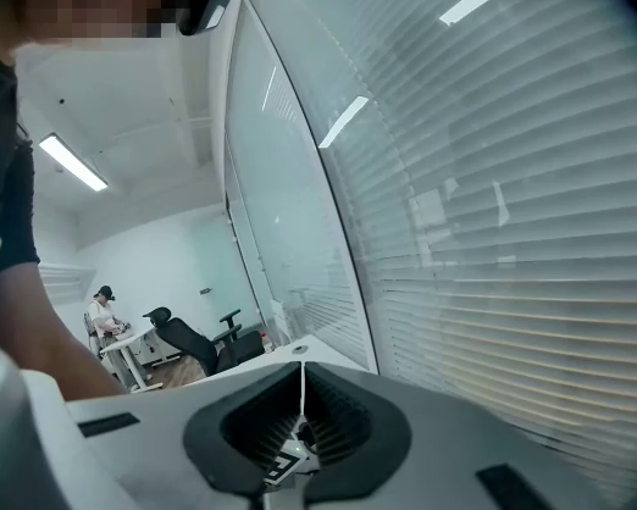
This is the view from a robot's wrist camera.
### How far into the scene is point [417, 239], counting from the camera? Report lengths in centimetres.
26.6 cm.

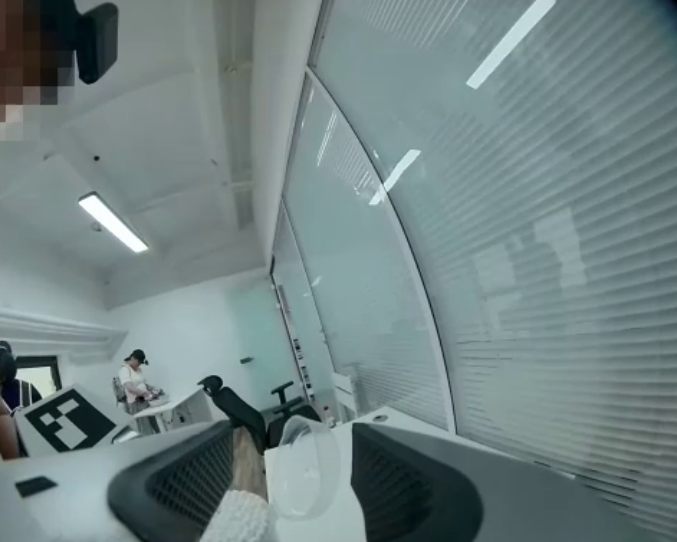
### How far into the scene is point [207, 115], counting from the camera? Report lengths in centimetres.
167.5 cm.

